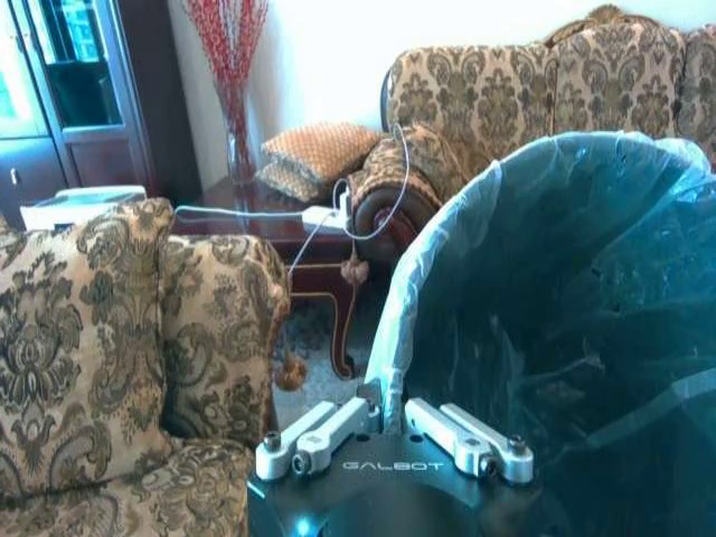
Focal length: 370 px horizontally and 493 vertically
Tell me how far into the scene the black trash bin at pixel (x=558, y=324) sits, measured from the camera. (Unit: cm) Roughly 29.9 cm.
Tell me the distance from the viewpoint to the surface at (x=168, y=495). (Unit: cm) About 62.8 cm from the camera.
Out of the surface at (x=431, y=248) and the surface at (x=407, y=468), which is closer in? The surface at (x=407, y=468), it seems.
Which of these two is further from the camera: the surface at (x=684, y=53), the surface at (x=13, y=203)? The more distant is the surface at (x=13, y=203).
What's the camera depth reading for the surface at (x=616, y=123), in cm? 159.7 cm or so.
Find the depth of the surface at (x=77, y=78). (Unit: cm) 168.1 cm, roughly.
